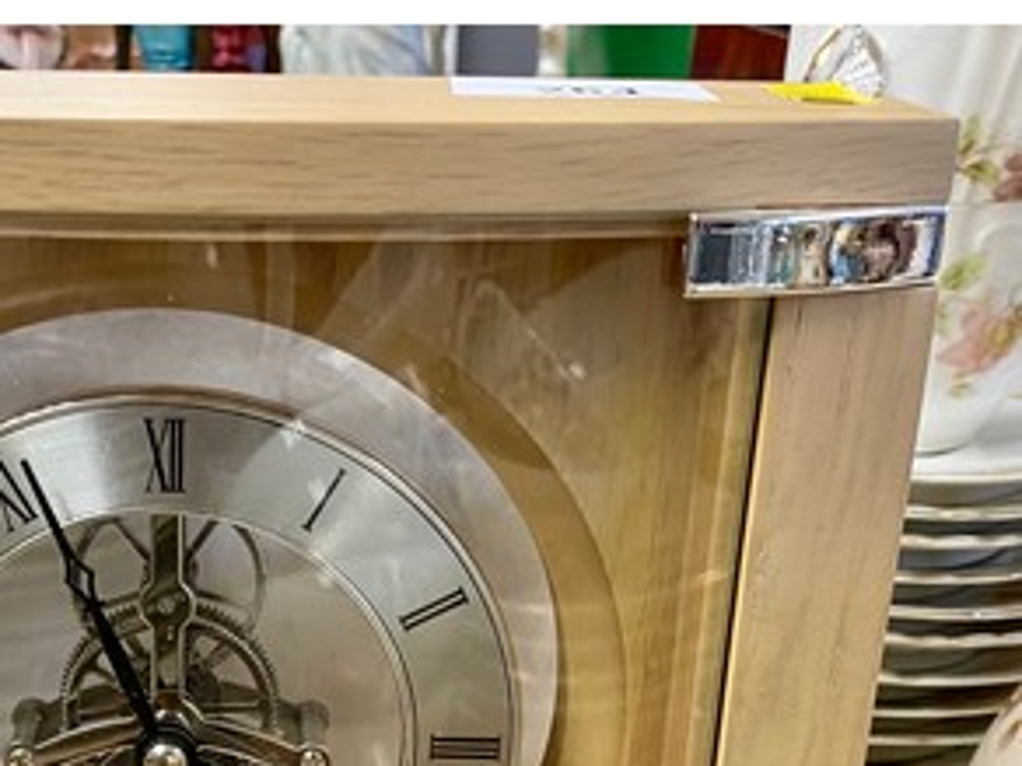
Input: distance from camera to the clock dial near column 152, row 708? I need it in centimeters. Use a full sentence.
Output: Along the camera's viewing axis, the clock dial near column 152, row 708 is 39.9 cm out.
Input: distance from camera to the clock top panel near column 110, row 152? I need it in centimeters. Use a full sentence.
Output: Along the camera's viewing axis, the clock top panel near column 110, row 152 is 34.6 cm out.
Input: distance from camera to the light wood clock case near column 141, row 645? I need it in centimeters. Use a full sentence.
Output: Along the camera's viewing axis, the light wood clock case near column 141, row 645 is 39.6 cm out.
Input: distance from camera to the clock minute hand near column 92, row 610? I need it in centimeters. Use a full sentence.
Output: Along the camera's viewing axis, the clock minute hand near column 92, row 610 is 39.3 cm out.
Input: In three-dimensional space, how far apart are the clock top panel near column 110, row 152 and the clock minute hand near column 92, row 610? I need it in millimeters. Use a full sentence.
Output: The segment joining the clock top panel near column 110, row 152 and the clock minute hand near column 92, row 610 has a length of 74 mm.
